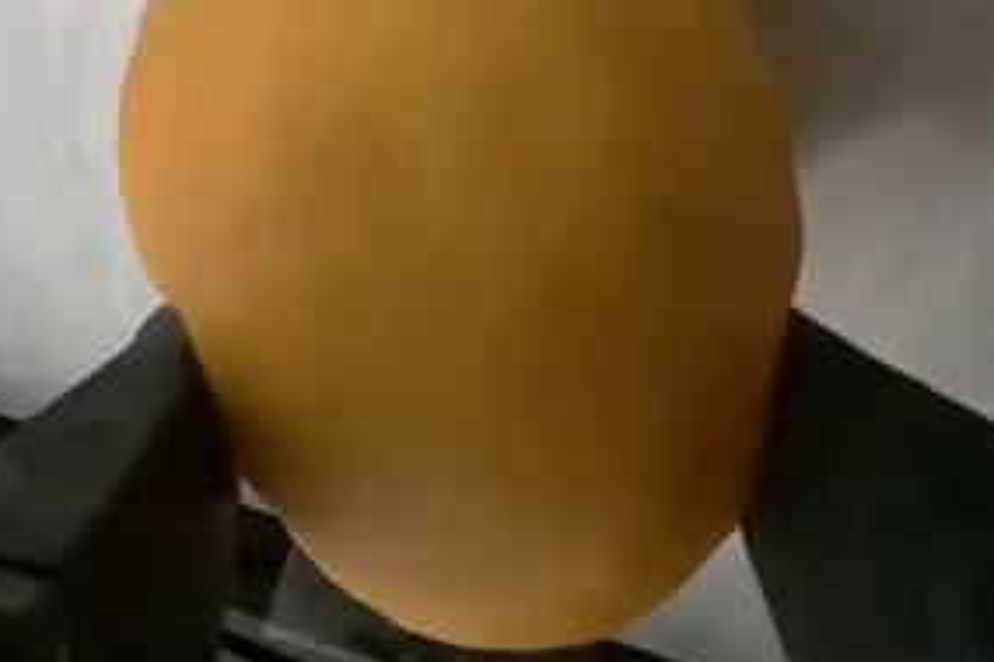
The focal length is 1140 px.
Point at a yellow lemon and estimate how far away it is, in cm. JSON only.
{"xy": [456, 208], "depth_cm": 7.8}
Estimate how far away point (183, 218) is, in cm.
8.5
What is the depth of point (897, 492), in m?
0.074
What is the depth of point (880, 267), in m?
0.135
